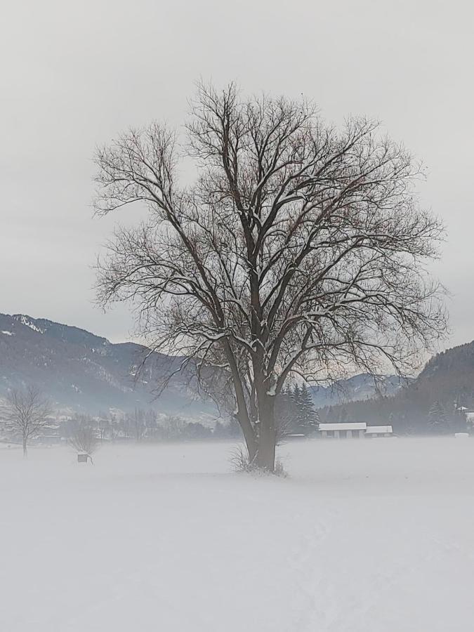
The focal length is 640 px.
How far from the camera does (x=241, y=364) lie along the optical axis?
22.2 meters

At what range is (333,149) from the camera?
66.2 ft

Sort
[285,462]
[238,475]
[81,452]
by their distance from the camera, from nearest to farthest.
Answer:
[238,475] → [285,462] → [81,452]

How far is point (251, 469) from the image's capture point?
19.8 m

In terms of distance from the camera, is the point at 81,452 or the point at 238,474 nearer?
the point at 238,474

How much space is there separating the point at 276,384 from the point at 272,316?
7.21 ft

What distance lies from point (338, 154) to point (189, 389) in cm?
1017

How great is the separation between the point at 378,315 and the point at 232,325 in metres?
4.72

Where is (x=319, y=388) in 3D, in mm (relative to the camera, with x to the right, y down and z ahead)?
(2978, 2635, 23125)

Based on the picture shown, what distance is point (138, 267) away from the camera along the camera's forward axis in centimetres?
2006

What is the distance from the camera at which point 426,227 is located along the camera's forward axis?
19.5 metres

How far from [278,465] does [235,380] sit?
320cm

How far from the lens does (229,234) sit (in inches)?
830

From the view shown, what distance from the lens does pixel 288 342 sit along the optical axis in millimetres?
22547

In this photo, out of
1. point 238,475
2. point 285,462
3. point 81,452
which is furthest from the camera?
point 81,452

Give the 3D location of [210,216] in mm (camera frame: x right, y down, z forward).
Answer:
(-874, -3254, 20891)

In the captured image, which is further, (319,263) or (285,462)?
(285,462)

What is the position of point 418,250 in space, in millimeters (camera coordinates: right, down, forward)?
(5550, -2004, 19469)

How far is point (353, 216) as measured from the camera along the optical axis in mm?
19641

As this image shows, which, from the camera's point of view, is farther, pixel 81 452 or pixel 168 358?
pixel 81 452

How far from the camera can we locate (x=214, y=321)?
2112cm

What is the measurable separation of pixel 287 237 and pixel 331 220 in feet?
4.74

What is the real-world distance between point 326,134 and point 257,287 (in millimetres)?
5392
